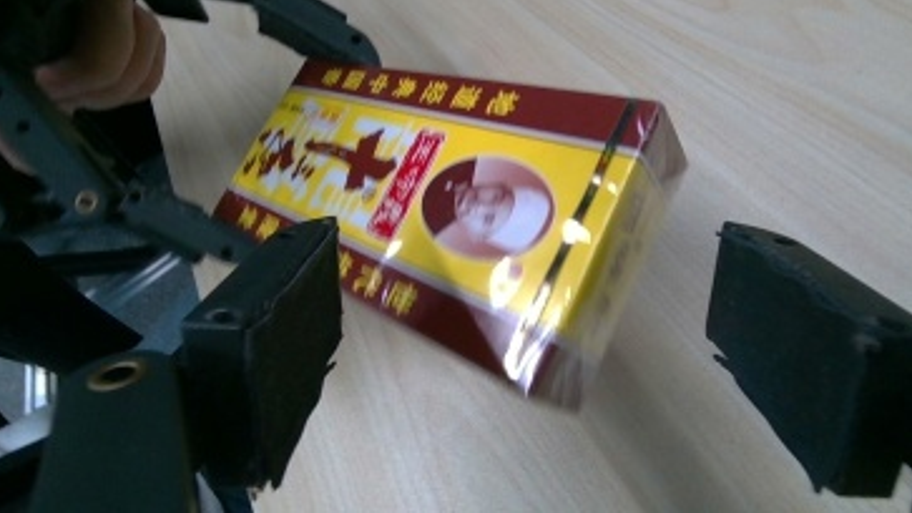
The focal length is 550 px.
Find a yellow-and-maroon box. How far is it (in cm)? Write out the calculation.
Position in the image: (488, 182)
Endpoints: (391, 315), (518, 87)
Apparent size = sqrt((518 - 391)**2 + (315 - 87)**2) = 261 px
True size ~ 5.7 cm
Distance = focal length * true size / apparent size = 550 * 5.7 / 261 = 12.0 cm
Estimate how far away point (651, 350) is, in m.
0.155
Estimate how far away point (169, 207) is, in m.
0.143
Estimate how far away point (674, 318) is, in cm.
15.7
